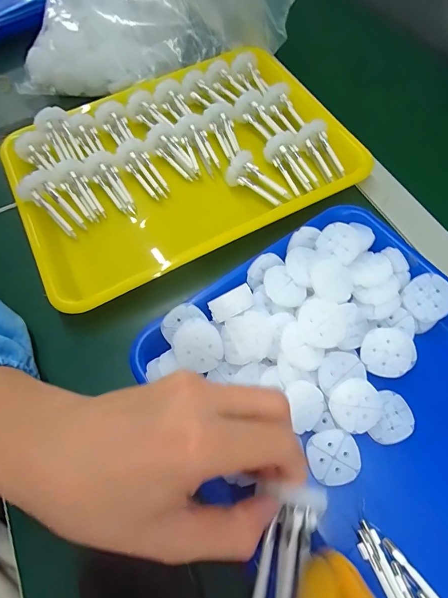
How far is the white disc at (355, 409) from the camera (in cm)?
24.9
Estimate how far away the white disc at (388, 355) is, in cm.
26.8
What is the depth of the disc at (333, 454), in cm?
24.8
